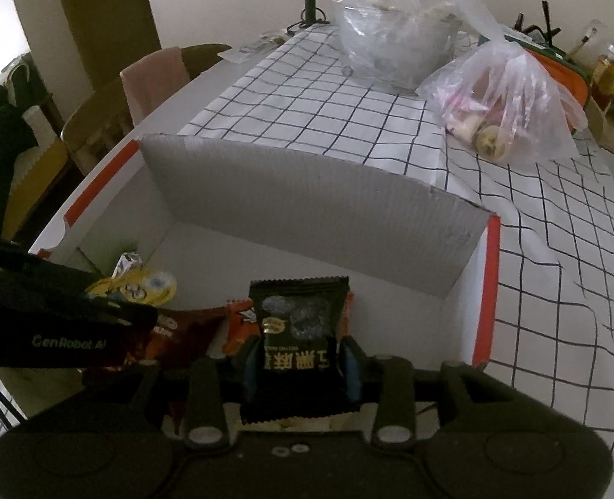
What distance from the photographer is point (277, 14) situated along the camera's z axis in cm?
74.2

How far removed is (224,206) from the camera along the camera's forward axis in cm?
26.9

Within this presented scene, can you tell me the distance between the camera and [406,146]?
35.9cm

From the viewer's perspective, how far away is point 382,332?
24.2cm

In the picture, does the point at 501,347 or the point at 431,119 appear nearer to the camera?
the point at 501,347

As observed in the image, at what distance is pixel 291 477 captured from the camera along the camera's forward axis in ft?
0.144

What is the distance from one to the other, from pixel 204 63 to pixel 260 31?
292 mm

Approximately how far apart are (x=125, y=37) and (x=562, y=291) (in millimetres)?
2613

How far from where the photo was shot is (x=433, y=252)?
0.707 feet

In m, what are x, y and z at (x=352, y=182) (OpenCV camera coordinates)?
(0.029, -0.043, 0.200)

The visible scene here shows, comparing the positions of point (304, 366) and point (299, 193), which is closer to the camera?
point (304, 366)

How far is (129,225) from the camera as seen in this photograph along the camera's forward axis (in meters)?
0.254

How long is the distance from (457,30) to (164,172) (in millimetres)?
472

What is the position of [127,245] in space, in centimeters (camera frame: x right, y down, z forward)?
(-16.2, -0.5, 25.7)

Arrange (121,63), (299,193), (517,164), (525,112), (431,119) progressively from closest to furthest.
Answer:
(299,193) → (525,112) → (517,164) → (431,119) → (121,63)

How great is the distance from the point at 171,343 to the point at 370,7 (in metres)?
0.520

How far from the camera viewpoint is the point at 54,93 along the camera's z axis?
1.276 meters

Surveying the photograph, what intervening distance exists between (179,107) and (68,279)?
41.7cm

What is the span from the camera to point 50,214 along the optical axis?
1382 millimetres

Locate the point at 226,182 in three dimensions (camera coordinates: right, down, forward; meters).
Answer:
(-0.063, -0.053, 0.244)

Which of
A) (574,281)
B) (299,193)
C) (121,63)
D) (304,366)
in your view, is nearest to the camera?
(304,366)

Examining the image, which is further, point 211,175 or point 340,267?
point 340,267

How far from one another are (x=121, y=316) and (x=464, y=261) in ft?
0.700
